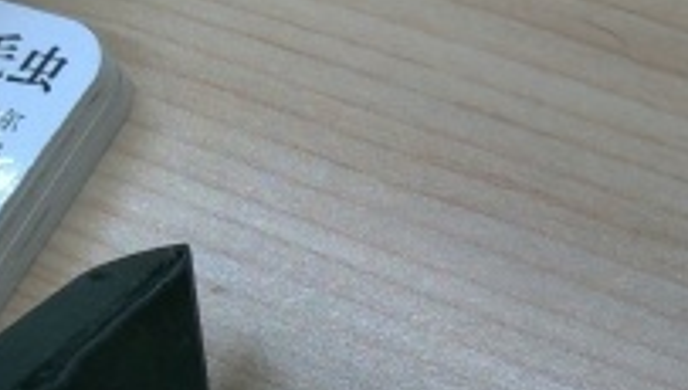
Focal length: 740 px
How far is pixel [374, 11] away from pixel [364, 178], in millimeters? 33 millimeters
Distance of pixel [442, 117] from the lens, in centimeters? 11.6 centimeters
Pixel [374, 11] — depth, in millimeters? 129 millimeters
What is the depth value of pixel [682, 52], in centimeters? 11.4 centimeters
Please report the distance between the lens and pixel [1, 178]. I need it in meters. 0.110 meters
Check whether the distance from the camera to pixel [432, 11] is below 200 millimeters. yes
